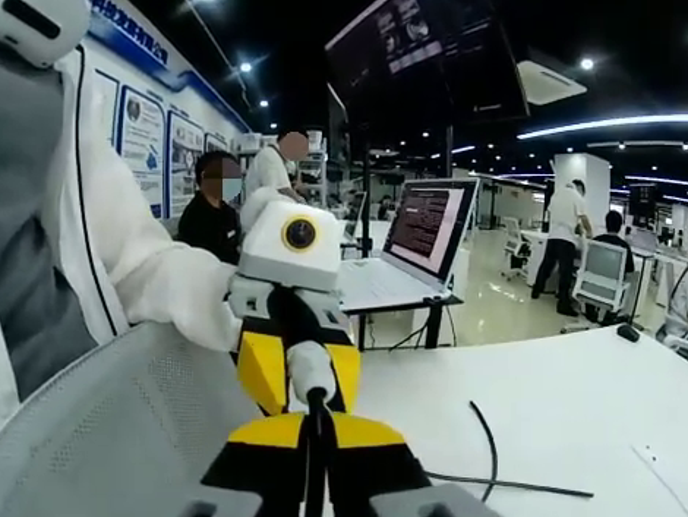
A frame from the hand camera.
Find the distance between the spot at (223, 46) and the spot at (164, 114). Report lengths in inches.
56.0in
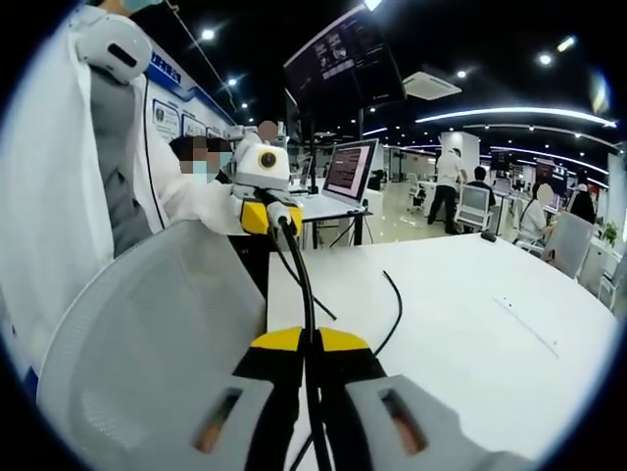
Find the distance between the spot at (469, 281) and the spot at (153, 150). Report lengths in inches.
33.6in
